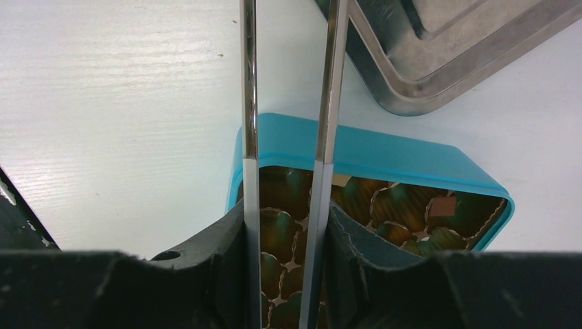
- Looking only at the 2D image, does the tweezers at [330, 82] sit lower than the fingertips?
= no
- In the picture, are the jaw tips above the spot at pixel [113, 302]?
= yes
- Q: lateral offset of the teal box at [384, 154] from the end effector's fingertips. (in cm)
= 6.2 to the right
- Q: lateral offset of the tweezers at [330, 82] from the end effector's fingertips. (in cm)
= 1.5 to the right
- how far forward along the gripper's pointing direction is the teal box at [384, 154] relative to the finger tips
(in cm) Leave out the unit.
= 4.3
